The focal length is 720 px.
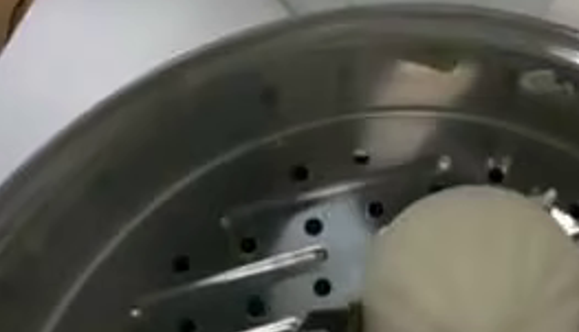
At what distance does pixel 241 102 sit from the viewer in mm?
250

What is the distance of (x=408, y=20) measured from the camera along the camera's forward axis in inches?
8.78

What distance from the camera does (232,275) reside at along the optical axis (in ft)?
0.917

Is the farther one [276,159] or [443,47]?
[276,159]

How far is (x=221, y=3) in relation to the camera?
1.587 ft

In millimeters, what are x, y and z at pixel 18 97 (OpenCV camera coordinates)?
(-158, -42, 476)

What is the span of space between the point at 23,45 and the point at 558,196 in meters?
0.353

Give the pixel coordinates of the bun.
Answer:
[476, 293]

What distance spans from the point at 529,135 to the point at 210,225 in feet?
0.423

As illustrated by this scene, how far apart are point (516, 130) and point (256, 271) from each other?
0.377 feet

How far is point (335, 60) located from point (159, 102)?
0.056m

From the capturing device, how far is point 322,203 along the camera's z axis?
0.935 feet

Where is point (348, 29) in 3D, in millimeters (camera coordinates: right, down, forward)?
(19, -42, 223)

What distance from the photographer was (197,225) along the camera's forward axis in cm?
28.4

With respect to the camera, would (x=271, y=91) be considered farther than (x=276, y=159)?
No

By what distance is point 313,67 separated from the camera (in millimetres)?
239

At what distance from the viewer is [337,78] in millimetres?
252

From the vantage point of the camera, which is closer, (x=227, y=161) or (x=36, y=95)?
(x=227, y=161)
